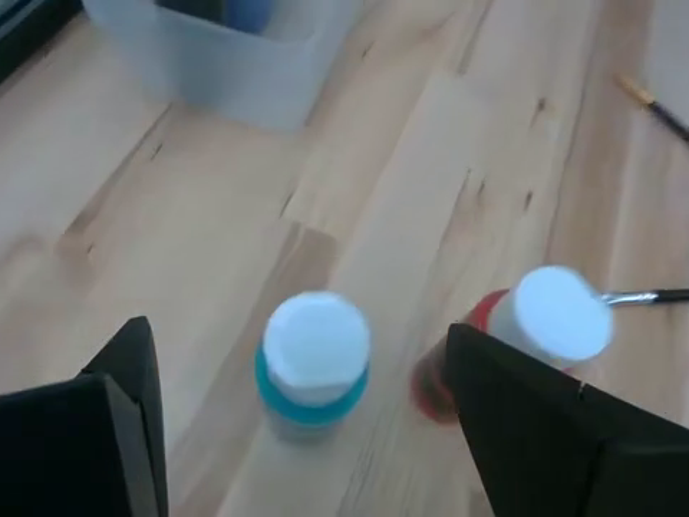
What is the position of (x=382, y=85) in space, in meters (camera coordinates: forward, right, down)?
(0.294, 0.024, -0.109)

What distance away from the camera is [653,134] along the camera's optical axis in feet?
0.98

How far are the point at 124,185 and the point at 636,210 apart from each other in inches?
11.22

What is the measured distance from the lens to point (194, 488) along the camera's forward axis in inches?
7.17

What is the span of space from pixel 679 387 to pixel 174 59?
0.972ft

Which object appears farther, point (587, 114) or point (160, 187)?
point (587, 114)

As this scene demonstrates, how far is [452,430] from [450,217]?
0.360 feet

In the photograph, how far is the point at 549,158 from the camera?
0.923 feet

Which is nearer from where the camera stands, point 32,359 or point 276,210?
point 32,359

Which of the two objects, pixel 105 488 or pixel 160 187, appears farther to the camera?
pixel 160 187

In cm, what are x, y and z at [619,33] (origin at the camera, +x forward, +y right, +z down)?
(34.2, 19.8, -16.2)

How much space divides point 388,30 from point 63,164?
222mm

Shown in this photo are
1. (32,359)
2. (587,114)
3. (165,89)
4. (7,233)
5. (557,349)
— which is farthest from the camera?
(587,114)

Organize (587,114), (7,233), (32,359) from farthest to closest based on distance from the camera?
(587,114) > (7,233) > (32,359)

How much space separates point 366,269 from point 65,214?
15.6 centimetres

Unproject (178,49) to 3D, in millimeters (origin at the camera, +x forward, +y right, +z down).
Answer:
(228, -83, -104)

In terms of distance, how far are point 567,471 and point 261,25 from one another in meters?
0.31

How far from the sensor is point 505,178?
0.27 metres

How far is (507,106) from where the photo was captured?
0.30 m

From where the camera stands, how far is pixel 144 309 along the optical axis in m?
0.21

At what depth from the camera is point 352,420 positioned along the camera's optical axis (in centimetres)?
20.1

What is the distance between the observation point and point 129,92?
27.0 cm

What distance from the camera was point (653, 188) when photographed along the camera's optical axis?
0.28m
